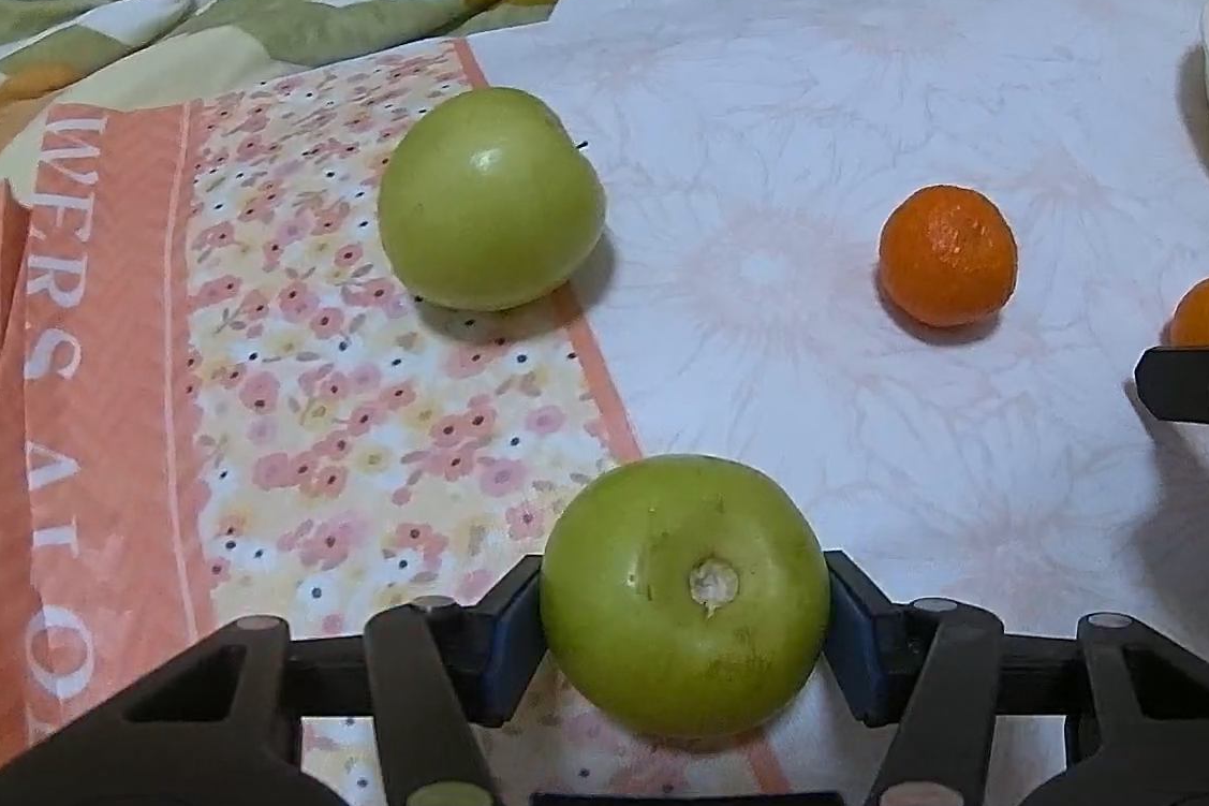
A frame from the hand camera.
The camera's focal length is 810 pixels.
Suppose a gust pushed the green apple at pixel (686, 596) rightward in the camera's view. Would that bring it nearer to the mandarin at pixel (948, 255) side to side?
Yes
Excluding the object nearer the right edge of the view, which one remains, the mandarin at pixel (948, 255) or the green apple at pixel (686, 596)?
The green apple
If a printed copy of the photo were rotated by 180 degrees once, where would the floral towel at pixel (340, 331) be, left or right?
Right
